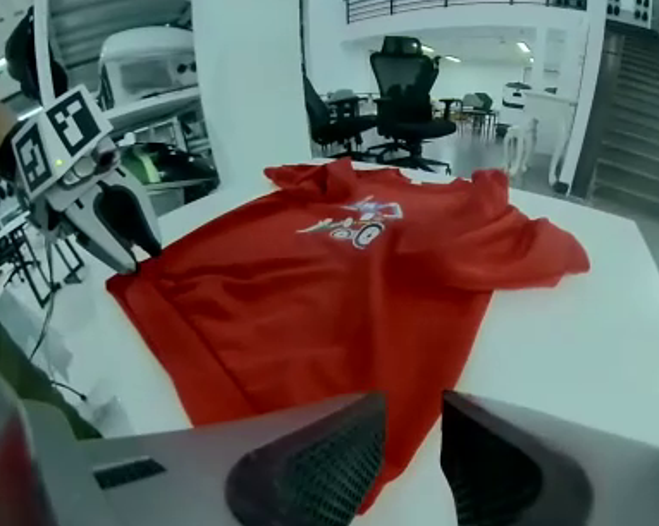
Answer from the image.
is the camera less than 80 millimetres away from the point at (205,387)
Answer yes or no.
no
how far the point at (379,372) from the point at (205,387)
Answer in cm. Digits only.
12
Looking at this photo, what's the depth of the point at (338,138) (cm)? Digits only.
226
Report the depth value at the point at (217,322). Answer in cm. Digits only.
22
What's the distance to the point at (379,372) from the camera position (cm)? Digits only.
16
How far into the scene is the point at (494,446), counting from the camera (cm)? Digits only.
6
